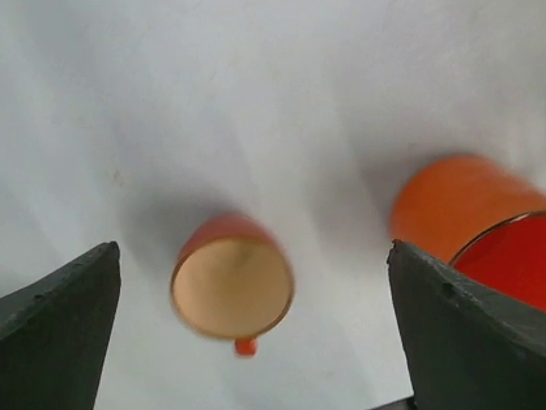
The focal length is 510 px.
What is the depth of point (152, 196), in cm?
29.8
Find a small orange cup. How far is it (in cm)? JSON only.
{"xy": [233, 287], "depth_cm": 30.2}
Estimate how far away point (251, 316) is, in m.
0.283
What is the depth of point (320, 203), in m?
0.309
